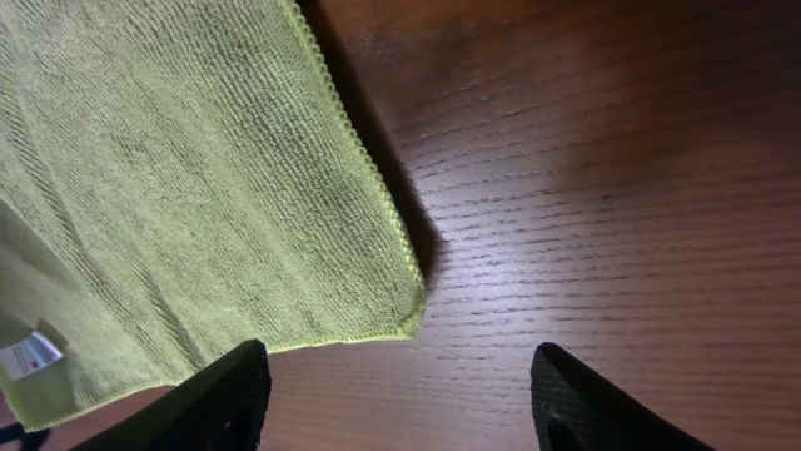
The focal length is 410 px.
Moving the white label over to the cloth at (204, 232) requires a horizontal shift in the frame to the right.
the on-screen vertical direction for getting the white label to the cloth at (204, 232) is up
In terms of distance from the viewer, the white label is, compared with the cloth at (204, 232), farther.
